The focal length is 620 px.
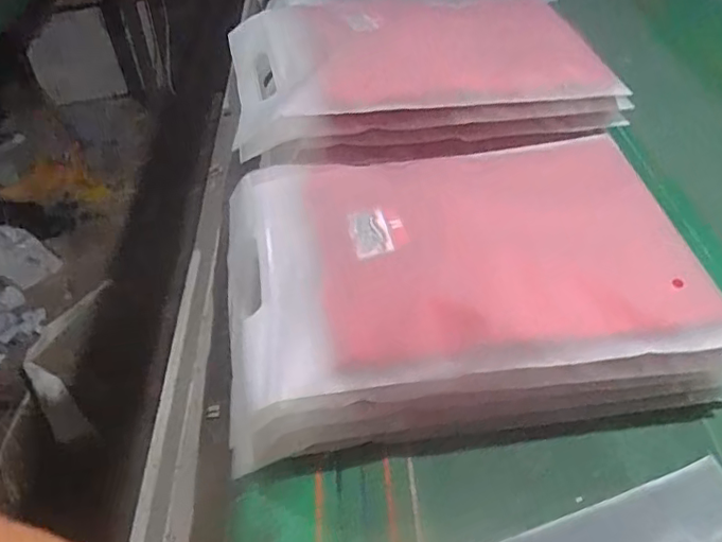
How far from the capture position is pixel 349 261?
0.439m

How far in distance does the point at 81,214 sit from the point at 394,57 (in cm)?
164.5

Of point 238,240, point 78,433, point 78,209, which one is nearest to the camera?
point 238,240

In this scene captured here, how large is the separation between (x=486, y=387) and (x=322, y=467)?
0.403 feet

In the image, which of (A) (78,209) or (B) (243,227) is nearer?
(B) (243,227)

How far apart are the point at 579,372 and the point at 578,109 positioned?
287 mm

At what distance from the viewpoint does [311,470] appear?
1.377 ft

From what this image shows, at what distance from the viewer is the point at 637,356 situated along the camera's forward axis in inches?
15.66

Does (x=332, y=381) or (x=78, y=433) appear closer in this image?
(x=332, y=381)

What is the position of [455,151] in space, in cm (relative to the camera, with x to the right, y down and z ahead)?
(9.0, -11.4, 57.9)

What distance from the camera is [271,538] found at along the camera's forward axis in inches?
15.59

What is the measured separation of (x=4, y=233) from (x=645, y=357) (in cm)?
190.9

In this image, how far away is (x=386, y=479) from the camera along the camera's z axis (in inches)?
16.29

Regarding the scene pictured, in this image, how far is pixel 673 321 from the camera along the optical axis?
41.5 cm

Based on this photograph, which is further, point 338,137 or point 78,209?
point 78,209

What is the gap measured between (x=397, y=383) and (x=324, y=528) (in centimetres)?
10.4

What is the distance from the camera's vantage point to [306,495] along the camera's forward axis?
41.0 centimetres

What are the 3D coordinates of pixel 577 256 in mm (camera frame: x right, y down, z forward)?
(158, -11, 442)

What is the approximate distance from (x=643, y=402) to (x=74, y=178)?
76.72 inches

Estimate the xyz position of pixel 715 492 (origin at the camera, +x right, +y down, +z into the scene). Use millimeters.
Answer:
(223, 140, 380)

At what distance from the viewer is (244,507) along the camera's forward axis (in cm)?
41.3

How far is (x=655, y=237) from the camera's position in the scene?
0.452 meters

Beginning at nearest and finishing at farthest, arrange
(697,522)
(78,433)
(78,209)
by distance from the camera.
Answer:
(697,522) → (78,433) → (78,209)
